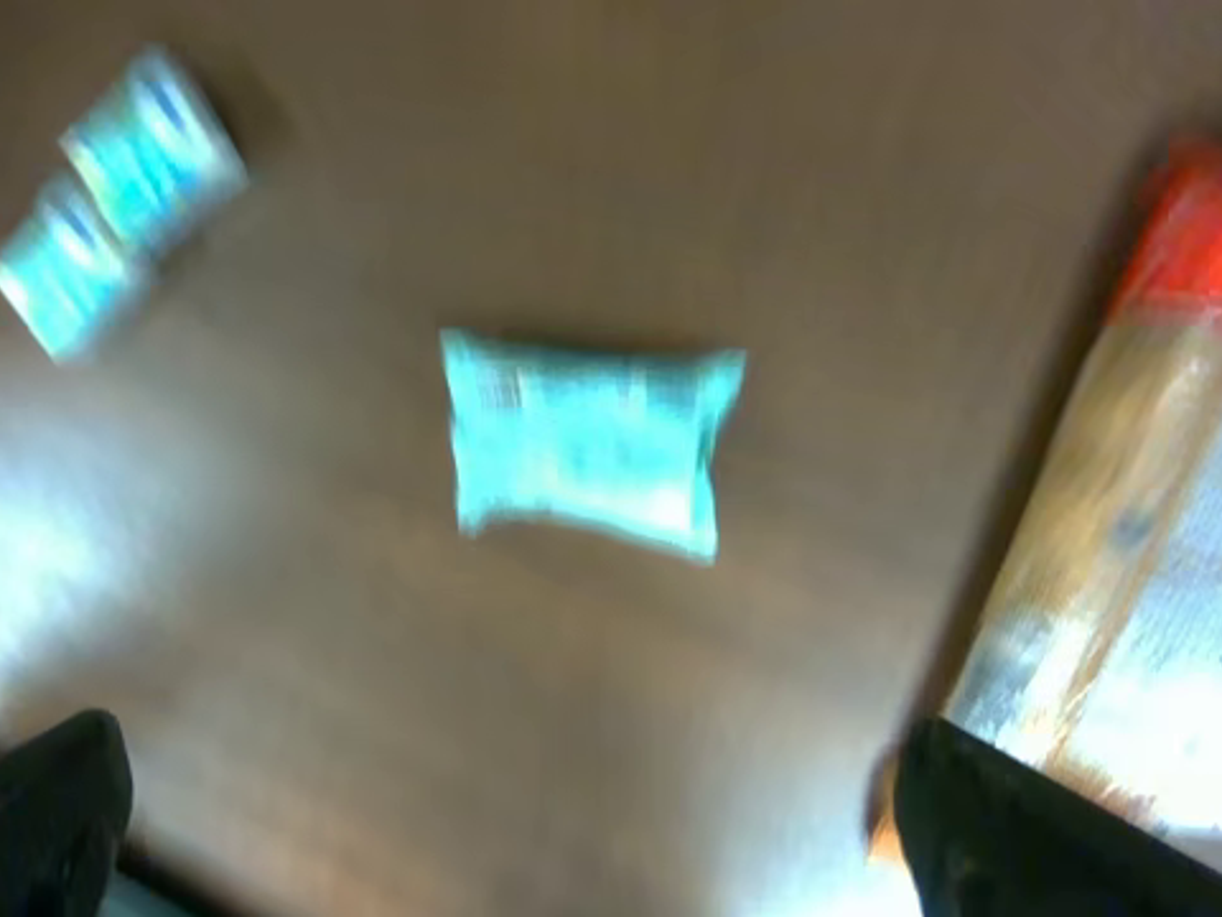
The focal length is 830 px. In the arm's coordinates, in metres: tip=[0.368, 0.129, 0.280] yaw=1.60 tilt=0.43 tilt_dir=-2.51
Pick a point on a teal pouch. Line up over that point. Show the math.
Teal pouch: pixel (591, 439)
Going straight down, the gripper lands at: (670, 486)
Gap right in the image ~ -0.034 m
Gap up in the image ~ 0.020 m
Image right, in the arm's axes = (cos(yaw), sin(yaw)) = (cos(1.60), sin(1.60)) = (-0.029, 1.000)
Image up, in the arm's axes = (-sin(yaw), cos(yaw)) = (-1.000, -0.029)
Move = gap right * image right + gap up * image up = -0.034 * (-0.029, 1.000) + 0.020 * (-1.000, -0.029) = (-0.019, -0.035) m
New position = tip + move = (0.368, 0.129) + (-0.019, -0.035) = (0.349, 0.094) m
Length of the move = sqrt((-0.019)**2 + (-0.035)**2) = 0.040 m
Lined up before moving (within 0.02 m)? 0.040 >= 0.02, so no
